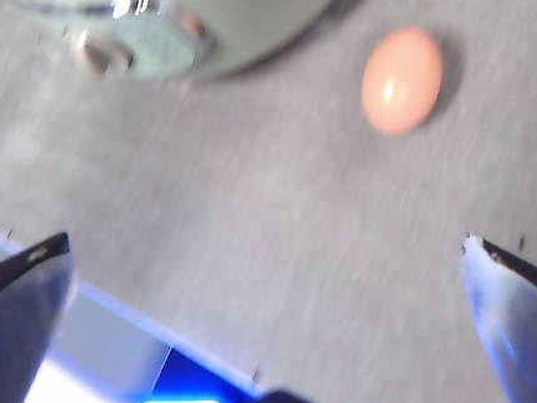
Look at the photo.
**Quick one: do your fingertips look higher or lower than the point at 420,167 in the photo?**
Lower.

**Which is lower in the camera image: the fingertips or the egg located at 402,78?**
The fingertips.

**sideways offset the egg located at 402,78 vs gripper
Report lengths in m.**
Right: 0.073 meters.

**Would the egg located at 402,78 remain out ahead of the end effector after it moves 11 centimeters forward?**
Yep.

